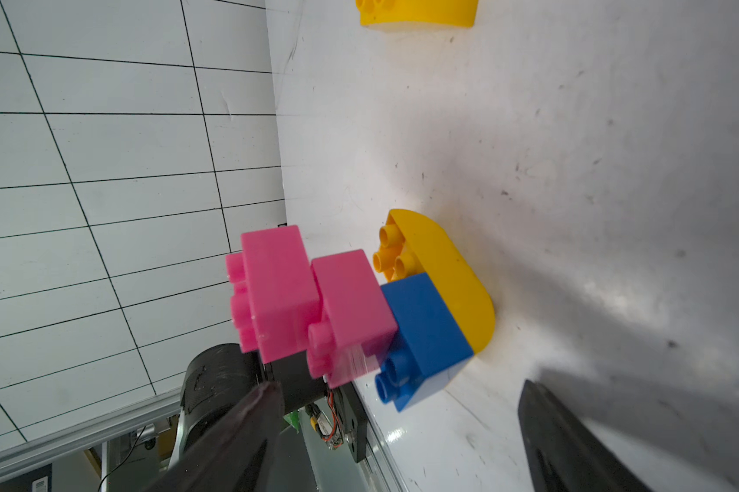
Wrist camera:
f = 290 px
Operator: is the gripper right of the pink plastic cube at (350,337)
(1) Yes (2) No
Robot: (1) Yes
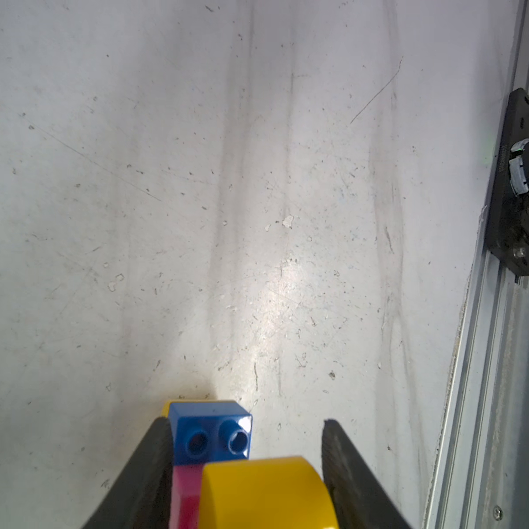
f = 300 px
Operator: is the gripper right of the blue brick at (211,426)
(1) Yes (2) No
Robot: (1) Yes
